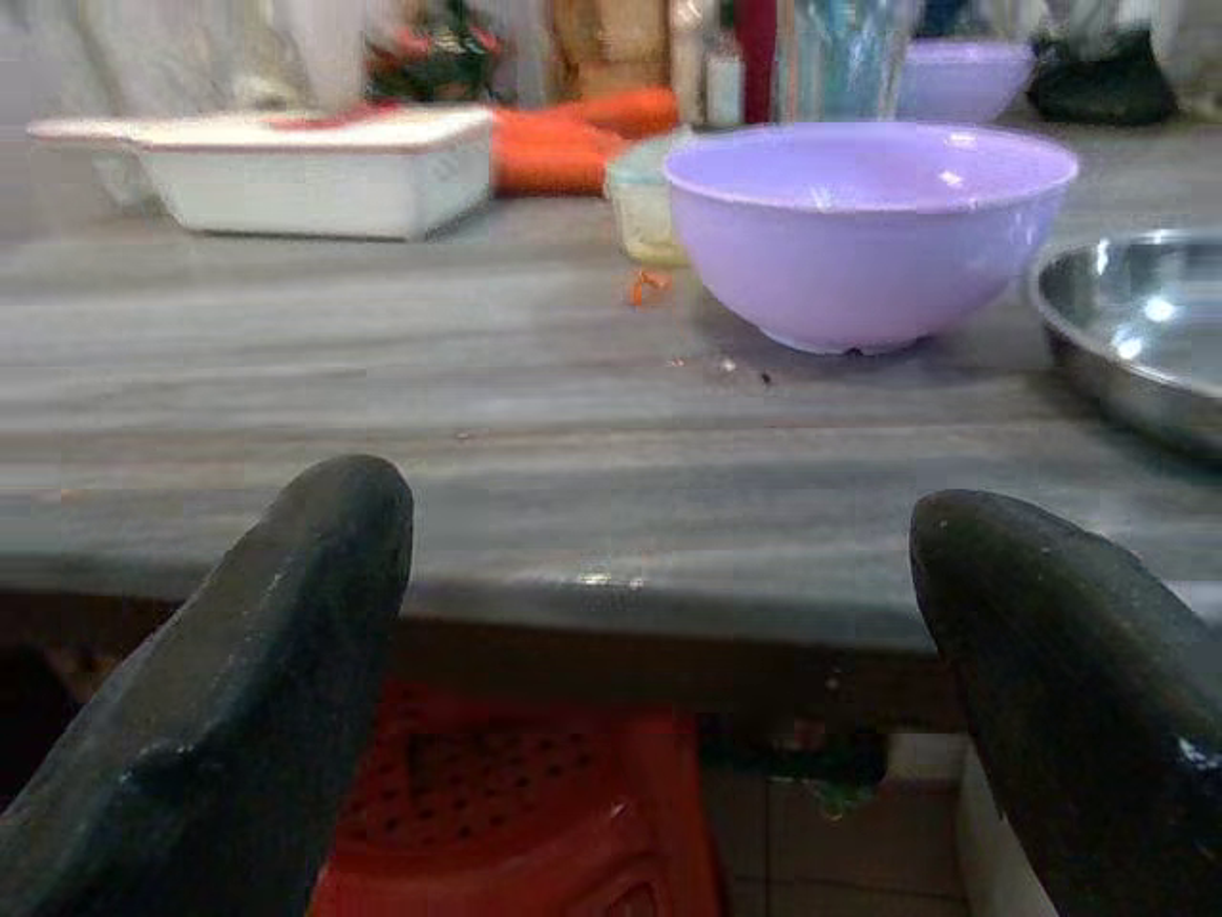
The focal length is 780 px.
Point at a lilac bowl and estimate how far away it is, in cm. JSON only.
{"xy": [867, 228], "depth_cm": 22.2}
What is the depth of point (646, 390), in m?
0.27
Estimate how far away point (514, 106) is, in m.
0.71
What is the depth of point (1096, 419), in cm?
23.3
